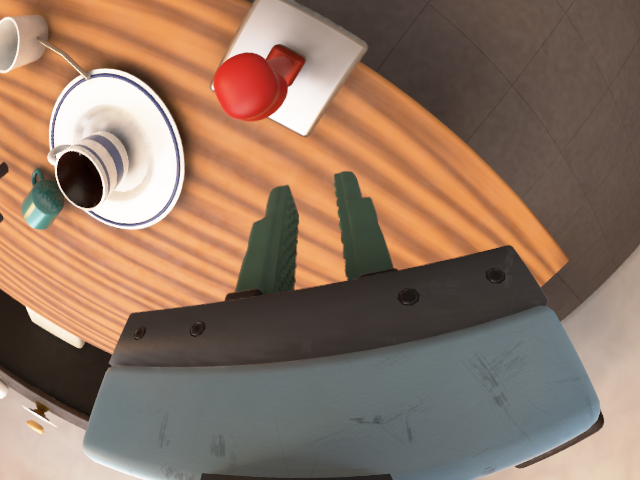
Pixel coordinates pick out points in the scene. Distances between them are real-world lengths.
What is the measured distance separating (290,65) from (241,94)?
14.1 centimetres

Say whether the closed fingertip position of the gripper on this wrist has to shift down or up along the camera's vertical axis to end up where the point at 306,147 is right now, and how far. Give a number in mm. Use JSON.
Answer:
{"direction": "up", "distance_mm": 101}

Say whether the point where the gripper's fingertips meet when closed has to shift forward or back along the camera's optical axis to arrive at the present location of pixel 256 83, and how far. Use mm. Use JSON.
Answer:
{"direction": "back", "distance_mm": 43}

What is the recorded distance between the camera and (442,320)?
52 millimetres

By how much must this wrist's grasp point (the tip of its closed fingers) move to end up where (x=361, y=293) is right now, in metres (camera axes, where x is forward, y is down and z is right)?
(-0.088, 0.035, 0.011)

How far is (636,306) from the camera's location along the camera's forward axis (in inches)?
55.49

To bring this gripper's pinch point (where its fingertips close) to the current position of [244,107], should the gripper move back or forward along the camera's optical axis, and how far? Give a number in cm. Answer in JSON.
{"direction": "back", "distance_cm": 3.8}

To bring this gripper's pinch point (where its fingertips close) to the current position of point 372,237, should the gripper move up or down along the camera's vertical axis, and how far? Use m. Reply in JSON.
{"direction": "down", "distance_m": 0.023}

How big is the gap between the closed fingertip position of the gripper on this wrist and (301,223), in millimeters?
306

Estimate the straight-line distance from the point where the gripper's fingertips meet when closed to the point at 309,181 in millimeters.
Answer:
267

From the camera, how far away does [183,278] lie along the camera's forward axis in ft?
1.738

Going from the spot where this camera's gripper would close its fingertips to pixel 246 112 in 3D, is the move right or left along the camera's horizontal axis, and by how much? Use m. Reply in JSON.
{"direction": "left", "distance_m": 0.029}

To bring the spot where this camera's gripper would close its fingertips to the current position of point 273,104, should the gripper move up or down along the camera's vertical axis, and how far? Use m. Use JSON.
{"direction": "up", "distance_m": 0.038}

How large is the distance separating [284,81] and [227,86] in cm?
2.8

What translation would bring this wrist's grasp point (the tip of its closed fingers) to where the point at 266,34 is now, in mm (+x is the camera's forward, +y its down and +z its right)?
(90, -184, -52)

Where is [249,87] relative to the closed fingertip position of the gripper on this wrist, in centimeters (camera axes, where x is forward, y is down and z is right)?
(-4.2, -4.0, -2.7)

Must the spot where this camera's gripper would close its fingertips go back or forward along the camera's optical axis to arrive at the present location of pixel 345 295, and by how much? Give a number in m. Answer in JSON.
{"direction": "back", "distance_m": 0.087}

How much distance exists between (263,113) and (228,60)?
3.0 centimetres

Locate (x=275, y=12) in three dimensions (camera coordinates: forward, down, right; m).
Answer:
(0.227, -0.226, -0.044)

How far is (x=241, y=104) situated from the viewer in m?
0.112
